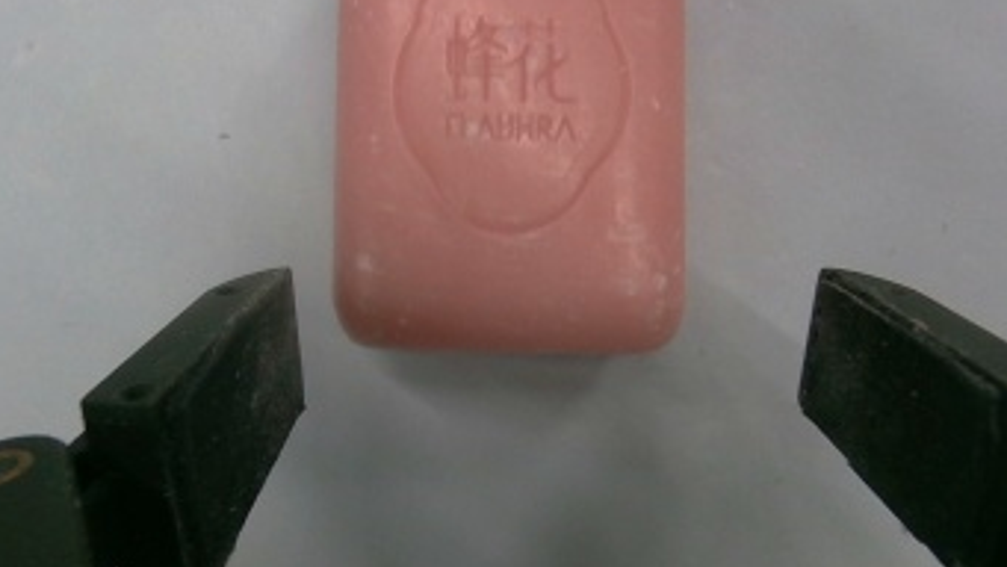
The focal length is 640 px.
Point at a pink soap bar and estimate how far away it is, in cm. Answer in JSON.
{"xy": [512, 63], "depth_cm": 8.8}
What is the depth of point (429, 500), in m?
0.117
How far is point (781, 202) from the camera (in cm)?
11.6
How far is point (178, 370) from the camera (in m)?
0.065
